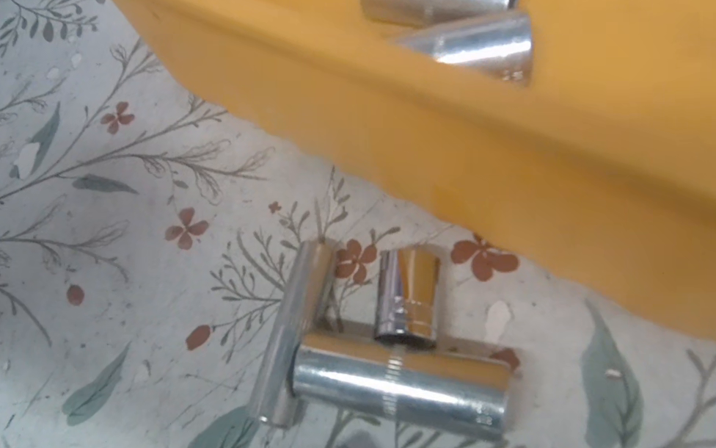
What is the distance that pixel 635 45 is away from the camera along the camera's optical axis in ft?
0.508

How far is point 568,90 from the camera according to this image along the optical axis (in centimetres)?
15.3

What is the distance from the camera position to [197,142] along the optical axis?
0.580 feet

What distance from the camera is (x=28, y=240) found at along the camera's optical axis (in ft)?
0.561

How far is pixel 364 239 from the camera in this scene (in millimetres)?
146

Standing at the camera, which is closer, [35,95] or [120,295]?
[120,295]

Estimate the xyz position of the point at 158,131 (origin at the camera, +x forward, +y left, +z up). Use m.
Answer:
(0.184, 0.075, 0.032)

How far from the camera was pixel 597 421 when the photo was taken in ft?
0.370

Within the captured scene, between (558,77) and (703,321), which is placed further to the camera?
(558,77)

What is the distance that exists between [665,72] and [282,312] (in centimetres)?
12.3

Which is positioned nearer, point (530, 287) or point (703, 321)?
point (703, 321)

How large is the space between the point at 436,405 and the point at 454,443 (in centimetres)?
1.6

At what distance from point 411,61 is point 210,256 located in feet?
0.317

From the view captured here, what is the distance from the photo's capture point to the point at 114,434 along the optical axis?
13.1cm

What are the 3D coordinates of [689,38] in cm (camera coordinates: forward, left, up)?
(15.3, -9.2, 4.7)

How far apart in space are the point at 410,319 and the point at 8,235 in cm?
15.5

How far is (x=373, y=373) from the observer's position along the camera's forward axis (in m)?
0.111

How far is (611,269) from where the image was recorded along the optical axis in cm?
10.6

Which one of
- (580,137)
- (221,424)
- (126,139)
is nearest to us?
(580,137)

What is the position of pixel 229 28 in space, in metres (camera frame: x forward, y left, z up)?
(0.101, 0.026, 0.036)

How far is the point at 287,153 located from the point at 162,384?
0.259ft

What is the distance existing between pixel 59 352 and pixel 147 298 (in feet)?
0.107

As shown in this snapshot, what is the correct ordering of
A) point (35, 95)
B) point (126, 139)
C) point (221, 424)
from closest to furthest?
point (221, 424), point (126, 139), point (35, 95)
